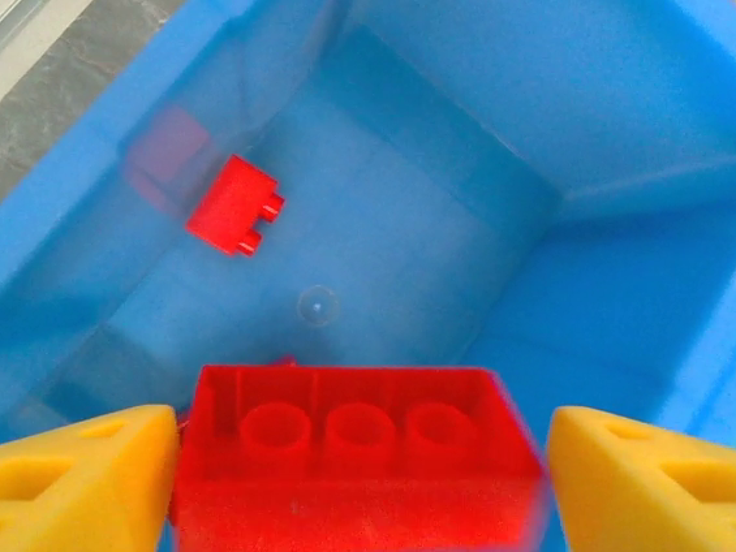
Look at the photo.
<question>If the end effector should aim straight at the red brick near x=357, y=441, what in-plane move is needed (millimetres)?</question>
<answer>Left by 1 mm, down by 3 mm.</answer>
